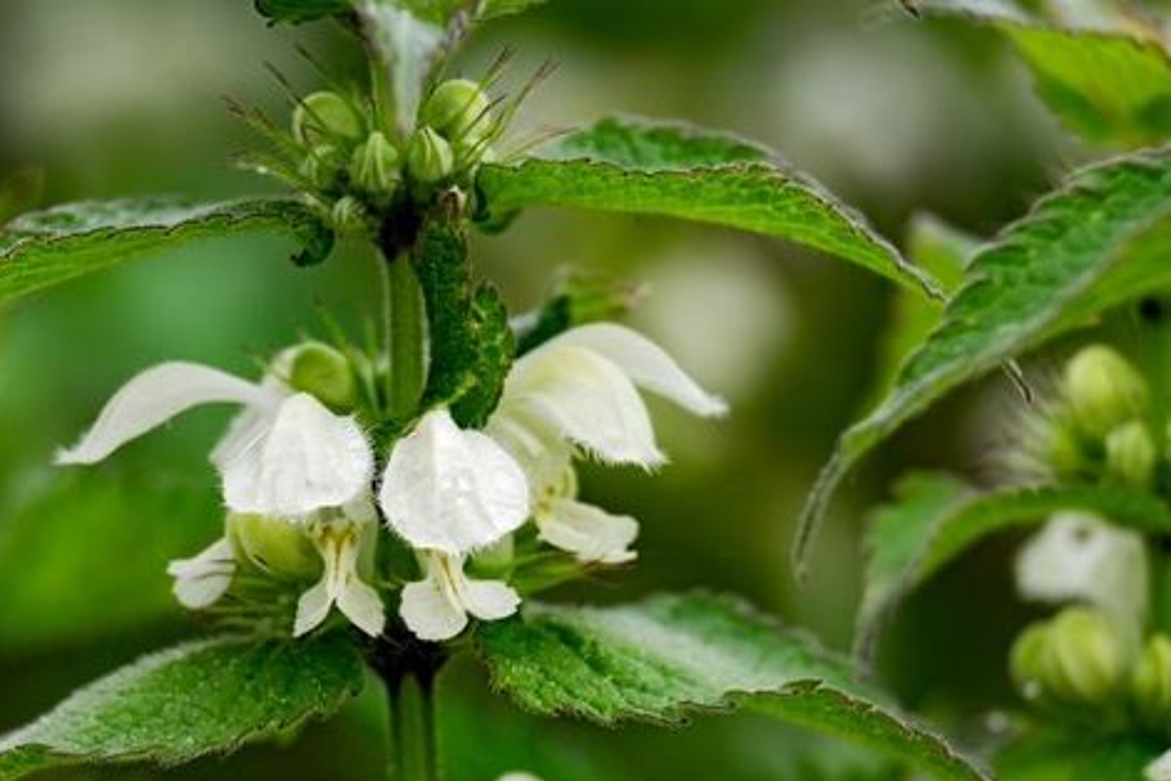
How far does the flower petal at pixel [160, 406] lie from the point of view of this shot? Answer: Close to 266 millimeters.
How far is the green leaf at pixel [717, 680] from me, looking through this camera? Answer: Its depth is about 255 millimeters.
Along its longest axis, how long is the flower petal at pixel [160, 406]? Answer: It measures roughly 14 millimeters.
